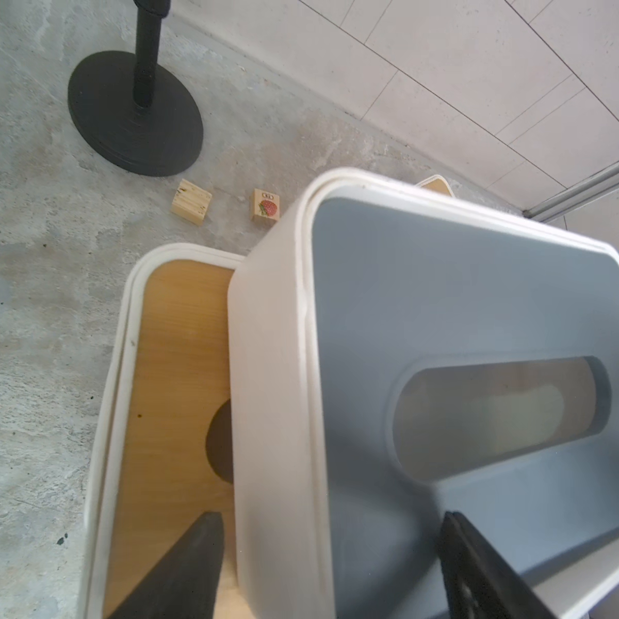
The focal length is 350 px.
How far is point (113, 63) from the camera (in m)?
0.318
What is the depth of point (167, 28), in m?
0.366
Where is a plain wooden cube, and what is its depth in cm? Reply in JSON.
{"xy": [191, 207], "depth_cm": 32.5}
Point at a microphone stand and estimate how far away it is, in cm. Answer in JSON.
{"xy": [135, 112], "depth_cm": 31.8}
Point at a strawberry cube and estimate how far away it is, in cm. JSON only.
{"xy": [265, 204], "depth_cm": 37.0}
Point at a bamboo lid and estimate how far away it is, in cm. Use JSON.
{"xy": [173, 375], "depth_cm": 10.9}
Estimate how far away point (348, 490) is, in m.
0.078
